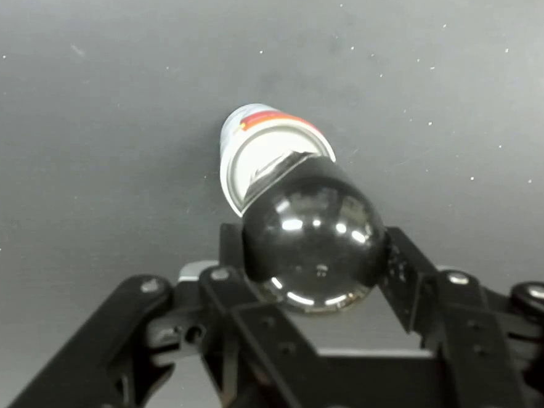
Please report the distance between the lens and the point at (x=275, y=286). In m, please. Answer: Close to 0.152 meters.
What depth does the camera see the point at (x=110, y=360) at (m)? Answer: Maybe 0.087 meters.
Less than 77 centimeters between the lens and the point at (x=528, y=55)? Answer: Yes
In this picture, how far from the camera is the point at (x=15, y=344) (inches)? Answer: It's about 14.1 inches away.
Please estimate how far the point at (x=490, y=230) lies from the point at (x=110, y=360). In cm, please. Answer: That's roughly 35.6 centimeters.
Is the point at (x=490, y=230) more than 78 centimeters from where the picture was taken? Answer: No
